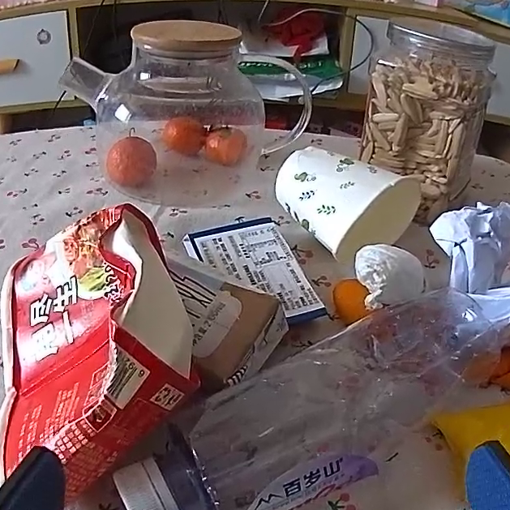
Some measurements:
Given the paper cup, is the torn red snack bag at 97,334 down or up from it in the picture? -> down
Okay, so there's the paper cup. Is the torn red snack bag at 97,334 closer to the camera than that, or farther? -> closer
The paper cup: which way does the torn red snack bag at 97,334 have to move to get there, right or left? -> right
